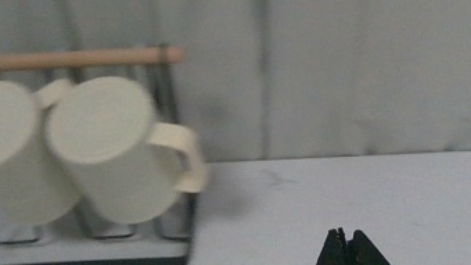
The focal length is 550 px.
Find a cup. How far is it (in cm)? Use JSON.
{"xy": [132, 163], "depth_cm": 38.4}
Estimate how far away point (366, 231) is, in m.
0.509
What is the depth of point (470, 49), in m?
0.519
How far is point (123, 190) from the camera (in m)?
0.403
